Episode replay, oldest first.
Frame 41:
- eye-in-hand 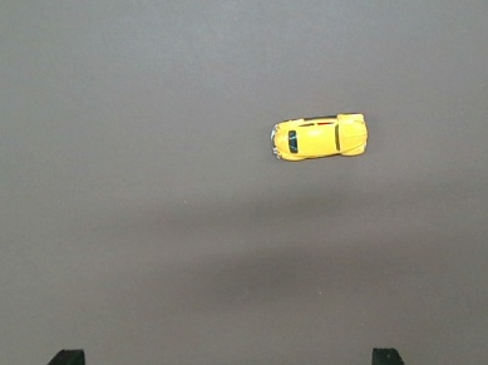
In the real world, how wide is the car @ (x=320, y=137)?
roughly 0.044 m
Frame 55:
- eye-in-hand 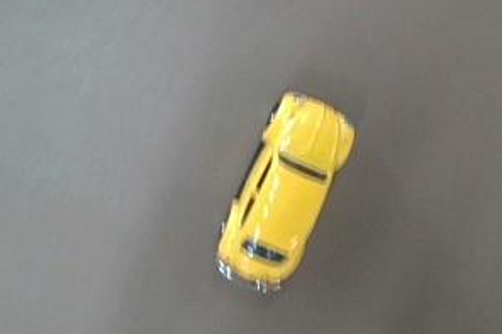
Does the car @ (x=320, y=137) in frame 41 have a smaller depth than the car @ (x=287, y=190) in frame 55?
nope
